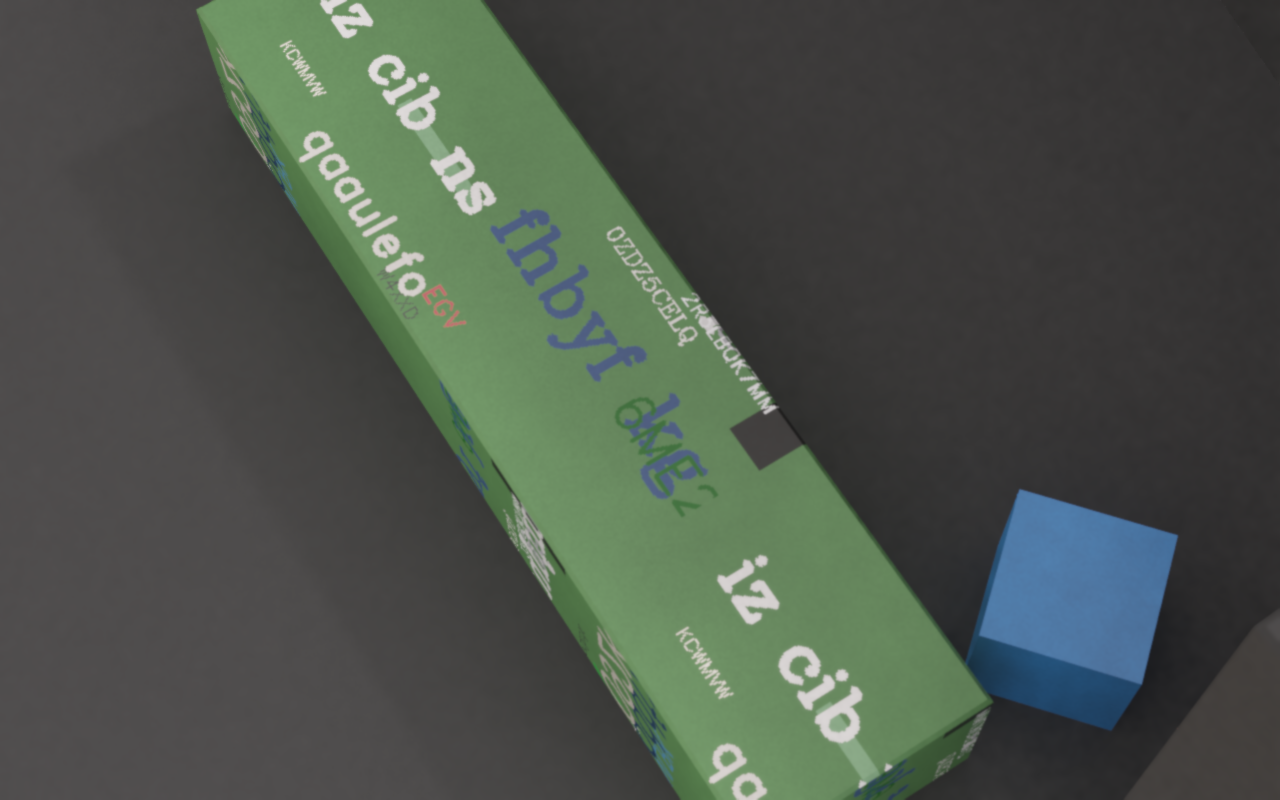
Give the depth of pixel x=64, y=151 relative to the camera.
0.463 m

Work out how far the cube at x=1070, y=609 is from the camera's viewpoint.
0.388 m

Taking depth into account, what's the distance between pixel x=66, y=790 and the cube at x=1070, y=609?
0.185 m

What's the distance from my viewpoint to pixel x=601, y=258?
0.408 m

